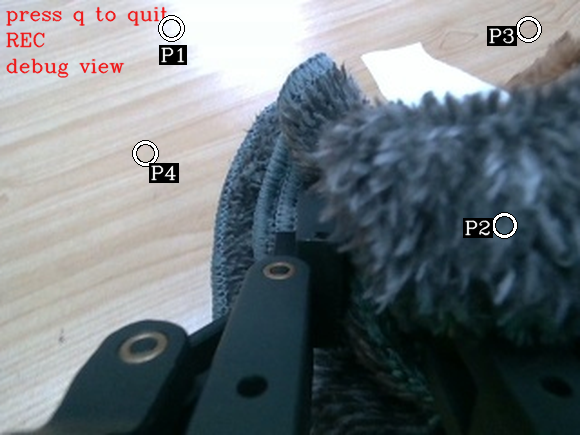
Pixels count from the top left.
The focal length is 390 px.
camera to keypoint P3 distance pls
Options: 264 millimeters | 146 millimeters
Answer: 264 millimeters
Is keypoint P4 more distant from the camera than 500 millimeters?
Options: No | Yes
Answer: No
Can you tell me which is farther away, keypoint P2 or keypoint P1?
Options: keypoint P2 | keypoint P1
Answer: keypoint P1
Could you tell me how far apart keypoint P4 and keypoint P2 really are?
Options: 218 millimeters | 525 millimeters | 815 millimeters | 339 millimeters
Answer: 218 millimeters
